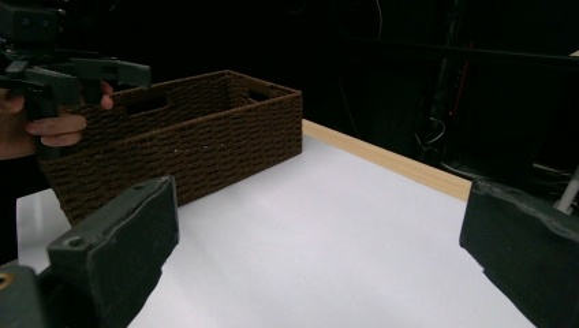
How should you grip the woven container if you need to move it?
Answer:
Grip it firmly by its rim or a handle opening and keep it level.
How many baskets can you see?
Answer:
Just one.
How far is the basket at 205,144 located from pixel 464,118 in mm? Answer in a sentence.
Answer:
The 3D distance between the basket at 205,144 and pixel 464,118 comes to 1566 mm.
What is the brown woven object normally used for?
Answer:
It is normally used for storing and carrying household items.
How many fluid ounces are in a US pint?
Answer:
16 fluid ounces.
